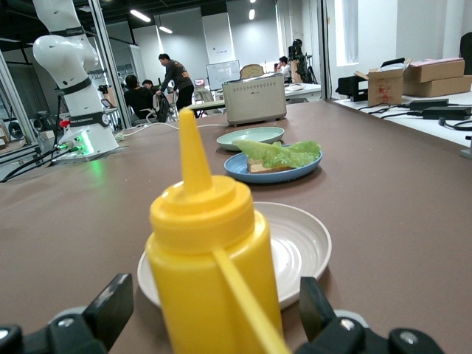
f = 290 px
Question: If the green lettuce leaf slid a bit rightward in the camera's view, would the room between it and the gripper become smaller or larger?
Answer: larger

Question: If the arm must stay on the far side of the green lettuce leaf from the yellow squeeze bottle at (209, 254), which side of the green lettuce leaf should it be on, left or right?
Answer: right

